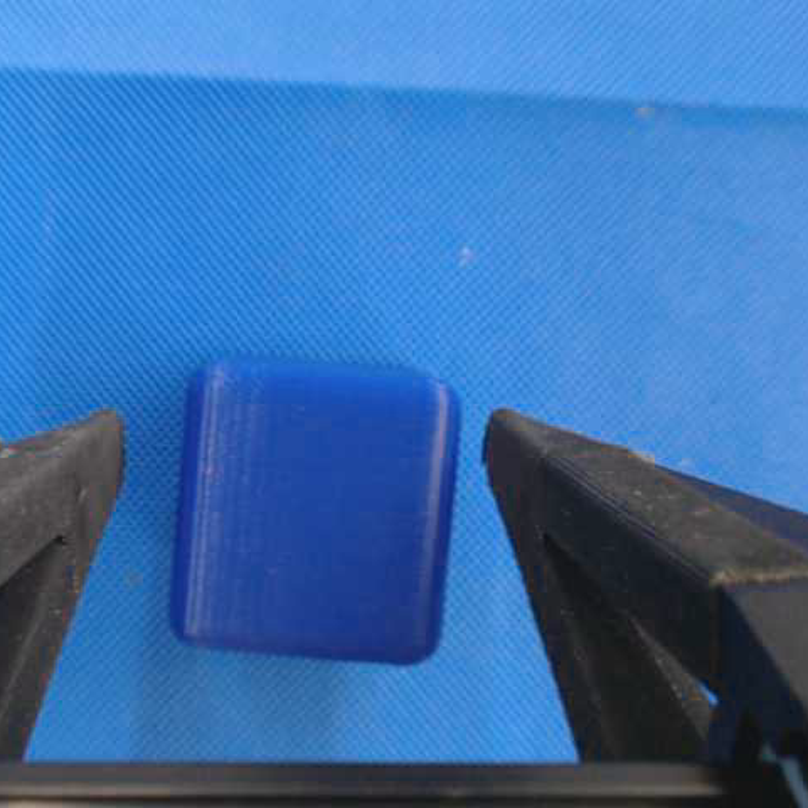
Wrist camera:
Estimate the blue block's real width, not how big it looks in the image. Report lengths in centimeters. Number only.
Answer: 3.5
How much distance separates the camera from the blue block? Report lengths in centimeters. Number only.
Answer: 13.6
